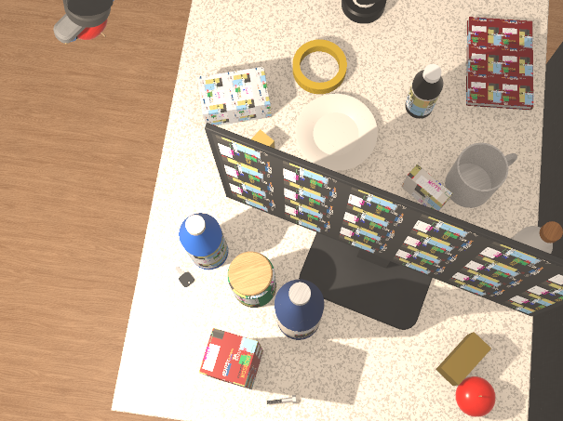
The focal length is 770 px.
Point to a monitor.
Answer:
(391, 240)

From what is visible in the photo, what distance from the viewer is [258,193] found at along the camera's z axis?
1.174 metres

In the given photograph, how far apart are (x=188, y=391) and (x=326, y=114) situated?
1.834 feet

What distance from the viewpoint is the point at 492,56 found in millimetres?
1453

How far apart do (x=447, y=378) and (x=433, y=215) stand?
477 mm

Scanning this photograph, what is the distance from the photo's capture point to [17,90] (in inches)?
83.56

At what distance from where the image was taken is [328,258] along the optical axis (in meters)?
1.366

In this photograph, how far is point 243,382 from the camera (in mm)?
1131

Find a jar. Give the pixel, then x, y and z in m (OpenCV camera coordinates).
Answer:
(252,279), at (-0.046, 0.109, 1.227)

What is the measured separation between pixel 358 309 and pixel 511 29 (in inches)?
24.42

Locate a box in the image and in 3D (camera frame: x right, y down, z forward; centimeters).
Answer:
[426, 189], at (25.2, -3.7, 132.9)

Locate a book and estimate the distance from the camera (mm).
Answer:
(500, 63), 1449 mm

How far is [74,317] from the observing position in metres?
1.964

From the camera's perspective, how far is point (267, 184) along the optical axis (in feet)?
3.611

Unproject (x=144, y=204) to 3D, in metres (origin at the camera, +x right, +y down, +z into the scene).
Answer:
(-0.361, -0.015, 2.035)

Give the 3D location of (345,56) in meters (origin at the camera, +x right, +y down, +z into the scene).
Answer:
(0.124, -0.299, 1.475)

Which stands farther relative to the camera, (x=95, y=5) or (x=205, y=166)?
(x=205, y=166)

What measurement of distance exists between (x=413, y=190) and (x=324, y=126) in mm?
208

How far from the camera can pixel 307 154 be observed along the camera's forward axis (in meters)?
1.410
